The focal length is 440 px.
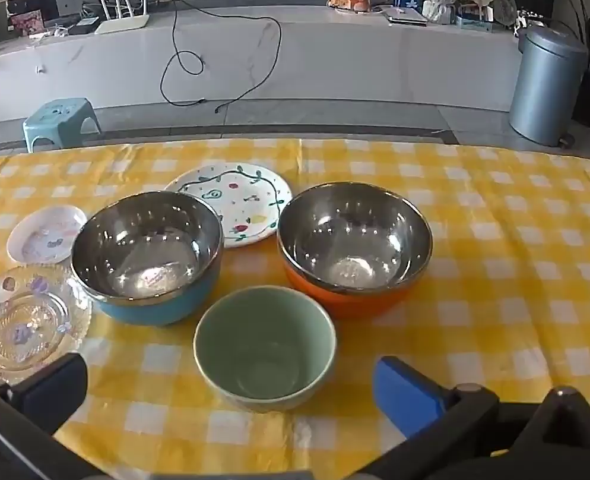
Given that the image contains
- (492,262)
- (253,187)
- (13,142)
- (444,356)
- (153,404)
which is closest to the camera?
(153,404)

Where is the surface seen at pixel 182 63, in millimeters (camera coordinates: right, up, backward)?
(-387, 635, -1471)

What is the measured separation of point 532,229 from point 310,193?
28.2cm

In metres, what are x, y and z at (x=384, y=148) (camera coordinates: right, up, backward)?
(0.123, 0.123, -0.586)

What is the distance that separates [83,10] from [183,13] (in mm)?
450

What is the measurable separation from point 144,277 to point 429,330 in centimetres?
25.2

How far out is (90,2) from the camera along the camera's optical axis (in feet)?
4.869

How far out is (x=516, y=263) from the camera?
1.423ft

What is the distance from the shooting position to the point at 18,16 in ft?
4.937

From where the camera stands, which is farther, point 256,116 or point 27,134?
point 256,116

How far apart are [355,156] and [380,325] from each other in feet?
0.875

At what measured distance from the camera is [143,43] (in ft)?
4.617

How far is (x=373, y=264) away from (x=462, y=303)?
3.94 inches

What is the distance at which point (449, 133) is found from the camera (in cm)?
145.8

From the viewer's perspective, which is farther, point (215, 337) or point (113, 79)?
point (113, 79)

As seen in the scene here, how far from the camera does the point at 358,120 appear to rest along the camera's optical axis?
148.8cm

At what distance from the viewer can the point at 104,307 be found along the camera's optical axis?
314 mm

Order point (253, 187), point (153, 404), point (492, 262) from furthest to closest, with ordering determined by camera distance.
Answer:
point (253, 187), point (492, 262), point (153, 404)

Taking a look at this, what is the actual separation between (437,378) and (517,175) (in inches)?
13.89

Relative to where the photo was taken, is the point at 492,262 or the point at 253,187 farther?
the point at 253,187

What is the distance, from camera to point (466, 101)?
159.7 cm

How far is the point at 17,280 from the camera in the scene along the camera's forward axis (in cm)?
39.6

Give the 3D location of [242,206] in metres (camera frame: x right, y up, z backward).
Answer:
(-0.057, 0.037, -0.482)
